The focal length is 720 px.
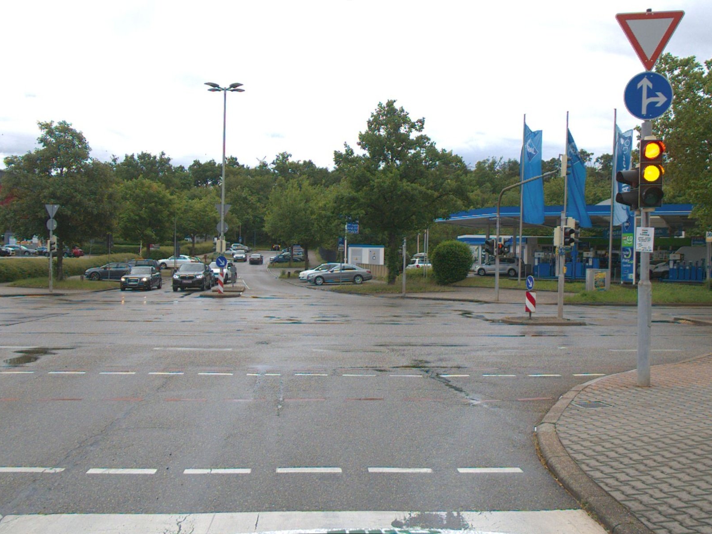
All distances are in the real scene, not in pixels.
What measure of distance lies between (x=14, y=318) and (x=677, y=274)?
152ft

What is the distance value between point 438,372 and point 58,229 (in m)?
37.8

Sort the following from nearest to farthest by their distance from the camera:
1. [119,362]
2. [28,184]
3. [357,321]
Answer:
1. [119,362]
2. [357,321]
3. [28,184]

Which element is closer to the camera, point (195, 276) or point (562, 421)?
point (562, 421)

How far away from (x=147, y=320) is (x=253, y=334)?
535 cm

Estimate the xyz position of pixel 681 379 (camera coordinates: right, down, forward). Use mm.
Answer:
(4351, 1437, 9668)

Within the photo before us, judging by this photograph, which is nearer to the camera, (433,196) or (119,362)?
(119,362)

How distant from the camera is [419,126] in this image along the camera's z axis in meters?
46.3

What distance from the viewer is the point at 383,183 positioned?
134 feet

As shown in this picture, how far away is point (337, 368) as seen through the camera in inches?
445

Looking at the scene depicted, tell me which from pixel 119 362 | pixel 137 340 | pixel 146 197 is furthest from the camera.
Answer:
pixel 146 197

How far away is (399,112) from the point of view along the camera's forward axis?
45888 millimetres

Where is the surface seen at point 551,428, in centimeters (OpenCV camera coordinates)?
(184, 145, 680)

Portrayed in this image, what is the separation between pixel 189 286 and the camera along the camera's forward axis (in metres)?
41.8

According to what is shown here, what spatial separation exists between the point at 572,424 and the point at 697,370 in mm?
4671

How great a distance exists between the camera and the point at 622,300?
3468 cm

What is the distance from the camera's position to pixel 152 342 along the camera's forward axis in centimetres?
1444

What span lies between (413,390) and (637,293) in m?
29.9

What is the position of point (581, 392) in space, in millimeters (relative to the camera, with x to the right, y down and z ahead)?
(2768, 1471, 8871)

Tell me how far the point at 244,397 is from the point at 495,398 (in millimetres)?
3029

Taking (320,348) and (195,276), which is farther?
(195,276)

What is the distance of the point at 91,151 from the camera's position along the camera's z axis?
45.8 meters

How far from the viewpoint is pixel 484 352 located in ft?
44.1
